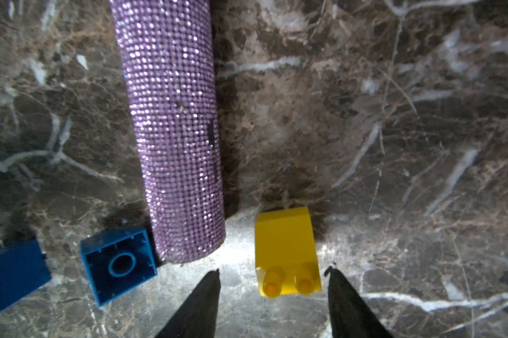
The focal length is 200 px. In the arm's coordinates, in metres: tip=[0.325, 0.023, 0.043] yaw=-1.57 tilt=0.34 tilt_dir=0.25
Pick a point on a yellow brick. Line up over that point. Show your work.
Yellow brick: pixel (284, 243)
Spot straight below the gripper: (271, 280)
Offset right in the image ≈ 0.006 m
Offset up in the image ≈ 0.013 m
Image right, in the arm's axes = (cos(yaw), sin(yaw)) = (cos(-1.57), sin(-1.57)) = (0.001, -1.000)
Image up, in the arm's axes = (-sin(yaw), cos(yaw)) = (1.000, 0.001)
Move = offset right × image right + offset up × image up = 0.006 × (0.001, -1.000) + 0.013 × (1.000, 0.001) = (0.013, -0.006) m
Target = tip + move = (0.325, 0.023) + (0.013, -0.006) = (0.338, 0.017) m
Length of the move = √(0.013² + (-0.006)²) = 0.014 m
Lined up before moving (within 0.02 m)? 0.014 < 0.02, so yes
